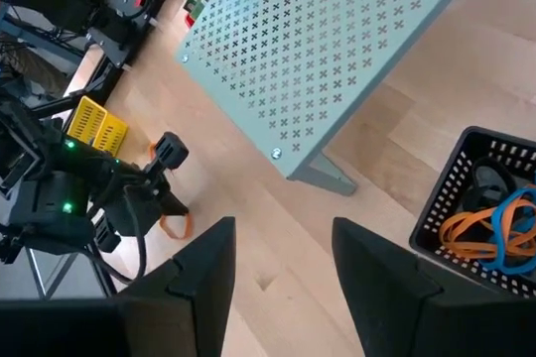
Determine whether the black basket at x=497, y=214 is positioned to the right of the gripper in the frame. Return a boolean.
True
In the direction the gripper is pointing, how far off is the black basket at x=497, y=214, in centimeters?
Approximately 12.4 cm.
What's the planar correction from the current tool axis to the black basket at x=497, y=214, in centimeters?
17.3 cm to the right and 5.8 cm down.
